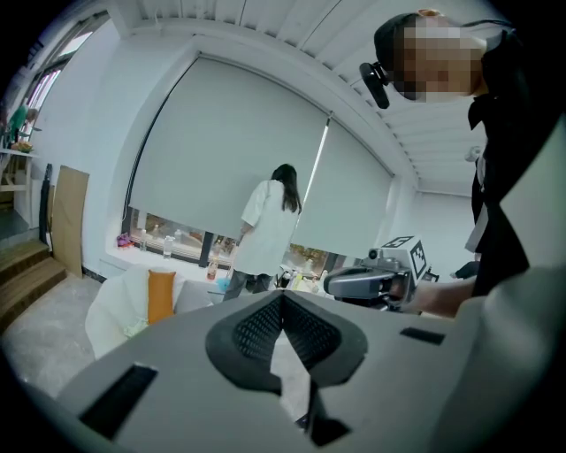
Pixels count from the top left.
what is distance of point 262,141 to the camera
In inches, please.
approximately 46.9 in
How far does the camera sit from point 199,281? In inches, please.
approximately 37.9 in
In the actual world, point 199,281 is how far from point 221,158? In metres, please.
approximately 1.108 m
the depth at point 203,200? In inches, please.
approximately 43.7 in
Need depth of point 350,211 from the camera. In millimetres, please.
approximately 1722 mm
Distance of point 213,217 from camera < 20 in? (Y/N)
N
